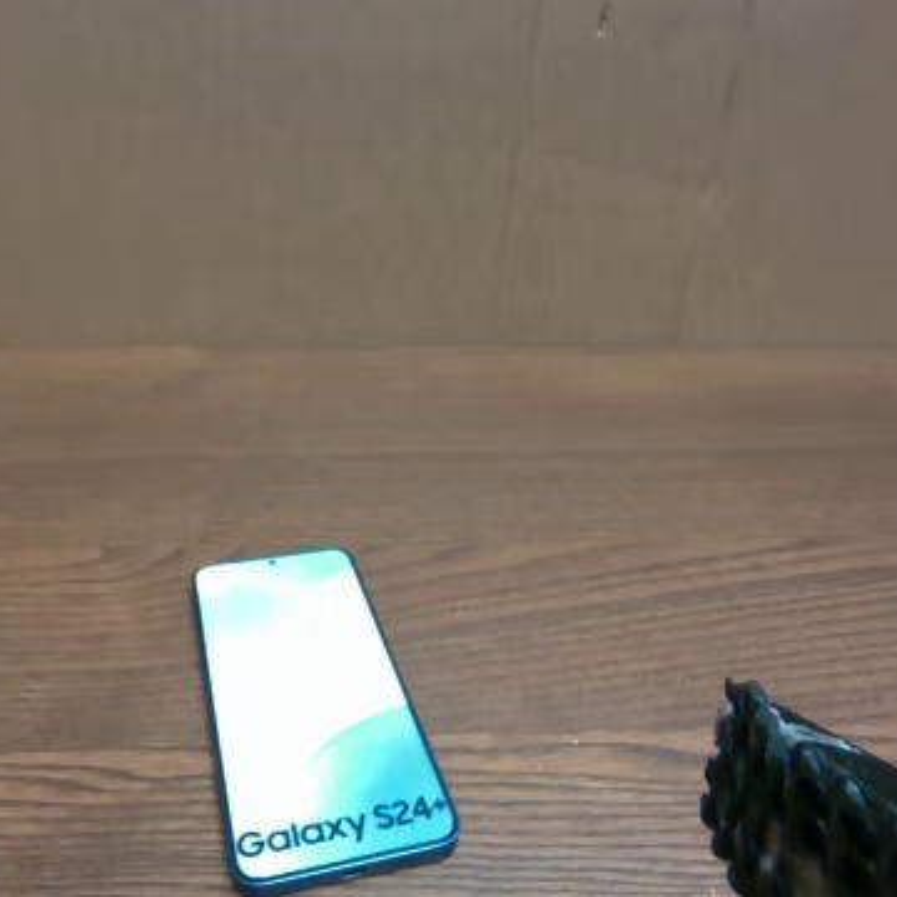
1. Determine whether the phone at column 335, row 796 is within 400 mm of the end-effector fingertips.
Yes
